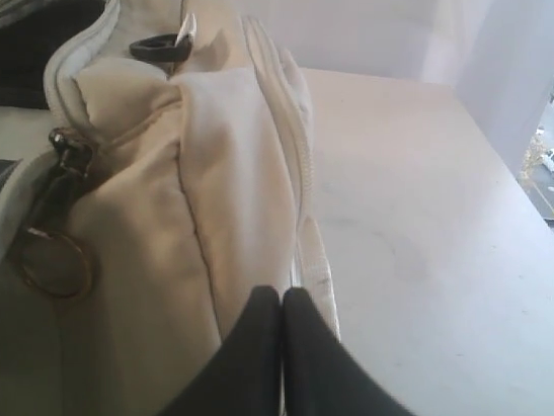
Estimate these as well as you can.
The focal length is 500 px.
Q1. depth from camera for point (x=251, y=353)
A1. Approx. 8.6 centimeters.

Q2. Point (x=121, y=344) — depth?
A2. Approx. 17.1 centimeters.

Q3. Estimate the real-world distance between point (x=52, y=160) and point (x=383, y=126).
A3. Approx. 46.3 centimeters.

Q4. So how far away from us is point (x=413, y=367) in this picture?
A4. Approx. 31.1 centimeters.

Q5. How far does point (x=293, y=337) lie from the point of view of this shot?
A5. Approx. 9.2 centimeters.

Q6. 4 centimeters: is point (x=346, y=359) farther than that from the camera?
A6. Yes.

